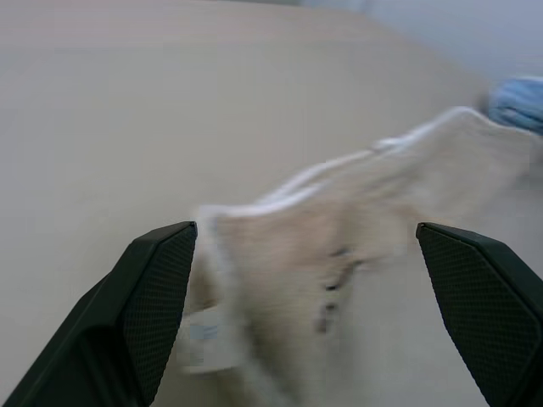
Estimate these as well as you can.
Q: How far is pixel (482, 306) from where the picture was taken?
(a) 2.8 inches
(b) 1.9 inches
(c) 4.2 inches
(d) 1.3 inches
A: a
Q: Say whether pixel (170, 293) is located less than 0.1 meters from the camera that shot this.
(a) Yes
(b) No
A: a
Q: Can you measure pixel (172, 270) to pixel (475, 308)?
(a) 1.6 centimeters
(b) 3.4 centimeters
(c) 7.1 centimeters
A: c
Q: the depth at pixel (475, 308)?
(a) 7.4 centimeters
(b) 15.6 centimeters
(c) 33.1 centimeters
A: a
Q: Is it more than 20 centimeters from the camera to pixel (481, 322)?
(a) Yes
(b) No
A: b
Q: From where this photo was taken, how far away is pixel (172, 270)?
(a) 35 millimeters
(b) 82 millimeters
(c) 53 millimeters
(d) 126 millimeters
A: b
